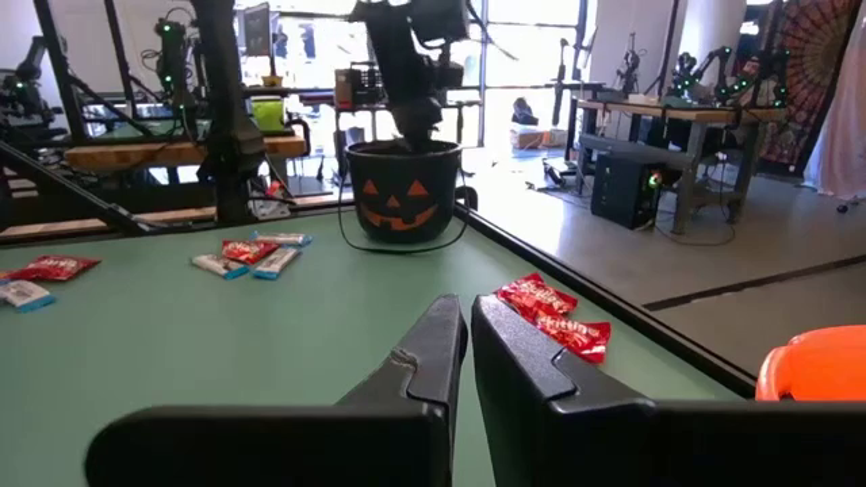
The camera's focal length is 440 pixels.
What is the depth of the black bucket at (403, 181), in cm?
60.3
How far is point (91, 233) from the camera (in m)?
0.677
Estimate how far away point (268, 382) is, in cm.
35.7
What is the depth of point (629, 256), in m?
2.755
